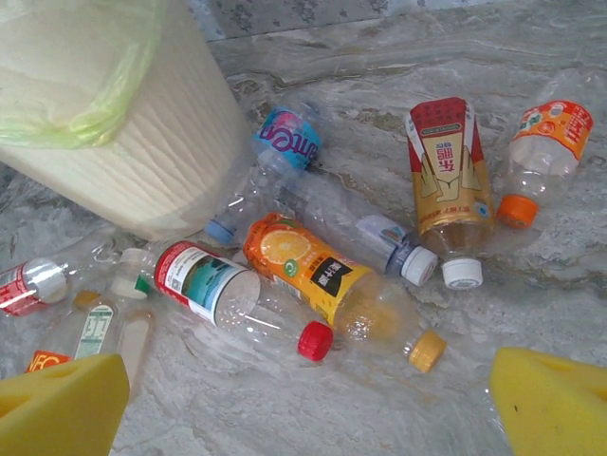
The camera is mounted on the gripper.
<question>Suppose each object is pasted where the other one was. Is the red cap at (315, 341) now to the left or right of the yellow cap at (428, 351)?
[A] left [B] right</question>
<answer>[B] right</answer>
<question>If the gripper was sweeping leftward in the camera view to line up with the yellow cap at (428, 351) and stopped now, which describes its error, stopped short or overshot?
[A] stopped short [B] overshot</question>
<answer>[B] overshot</answer>
